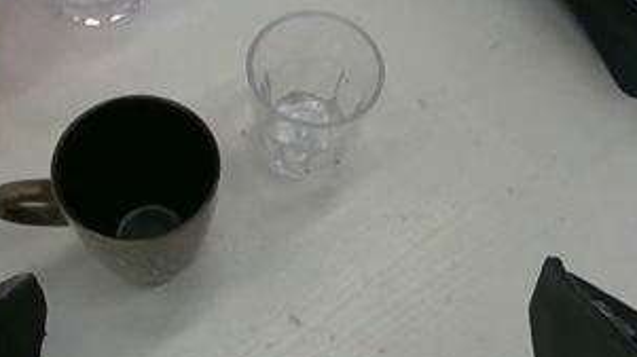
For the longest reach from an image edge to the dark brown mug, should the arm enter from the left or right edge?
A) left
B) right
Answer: B) right
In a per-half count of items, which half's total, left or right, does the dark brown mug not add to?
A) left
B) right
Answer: B) right
